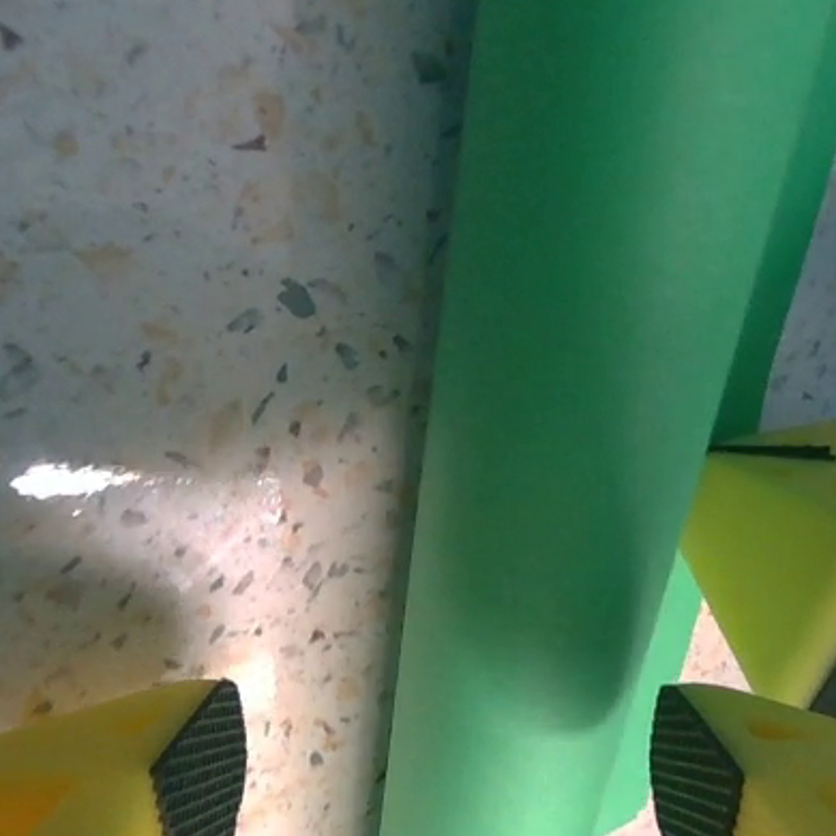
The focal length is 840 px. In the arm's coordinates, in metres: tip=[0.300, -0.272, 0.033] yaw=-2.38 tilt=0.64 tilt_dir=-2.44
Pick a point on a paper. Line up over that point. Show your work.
Paper: at (607, 331)
Spot straight below the gripper: (406, 677)
Gap right in the image ≈ 0.017 m
Gap up in the image ≈ 0.045 m
Image right, in the arm's axes = (cos(yaw), sin(yaw)) = (cos(-2.38), sin(-2.38)) = (-0.724, -0.690)
Image up, in the arm's axes = (-sin(yaw), cos(yaw)) = (0.690, -0.724)
Move = gap right × image right + gap up × image up = 0.017 × (-0.724, -0.690) + 0.045 × (0.690, -0.724) = (0.019, -0.044) m
New position = tip + move = (0.300, -0.272) + (0.019, -0.044) = (0.319, -0.316) m
Distance to move = √(0.019² + (-0.044)²) = 0.048 m
Lined up already (within 0.02 m)? 0.048 ≥ 0.02, so no
